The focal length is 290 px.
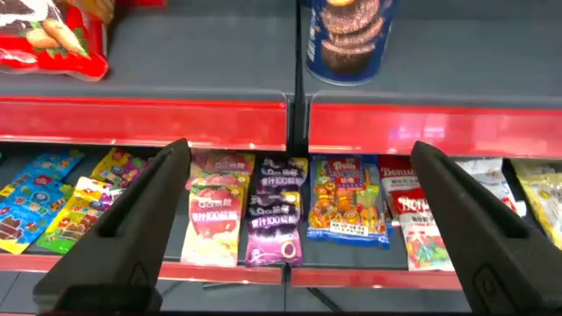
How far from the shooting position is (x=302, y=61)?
0.262 meters

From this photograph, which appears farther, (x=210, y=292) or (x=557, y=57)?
(x=210, y=292)

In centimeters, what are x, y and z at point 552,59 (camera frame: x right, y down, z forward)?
(25.1, -9.7, 26.1)

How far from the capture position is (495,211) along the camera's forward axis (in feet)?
0.286

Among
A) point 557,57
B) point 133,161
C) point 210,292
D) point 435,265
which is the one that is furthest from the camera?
point 210,292

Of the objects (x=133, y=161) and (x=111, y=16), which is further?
(x=133, y=161)

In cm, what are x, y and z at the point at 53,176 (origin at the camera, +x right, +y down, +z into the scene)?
(-51.4, 2.7, 66.3)

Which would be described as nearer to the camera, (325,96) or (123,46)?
(325,96)

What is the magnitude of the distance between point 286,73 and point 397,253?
464 mm

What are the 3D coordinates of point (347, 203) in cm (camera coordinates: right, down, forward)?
(14.3, 7.9, 59.4)

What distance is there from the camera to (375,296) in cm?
88.0

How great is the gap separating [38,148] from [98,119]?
682mm

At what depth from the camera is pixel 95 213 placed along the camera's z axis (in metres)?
0.610

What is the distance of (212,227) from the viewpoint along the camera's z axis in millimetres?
572

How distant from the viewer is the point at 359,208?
1.931 feet

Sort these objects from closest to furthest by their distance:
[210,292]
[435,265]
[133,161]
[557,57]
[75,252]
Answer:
[75,252]
[557,57]
[435,265]
[133,161]
[210,292]

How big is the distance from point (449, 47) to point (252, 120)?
202 mm

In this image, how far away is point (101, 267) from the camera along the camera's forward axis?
70mm

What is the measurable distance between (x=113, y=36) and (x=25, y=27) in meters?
0.068

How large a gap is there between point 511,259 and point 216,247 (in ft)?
1.766

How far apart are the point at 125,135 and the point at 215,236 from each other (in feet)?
1.182

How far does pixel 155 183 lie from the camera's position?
3.85 inches

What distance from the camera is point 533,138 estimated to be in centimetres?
23.0
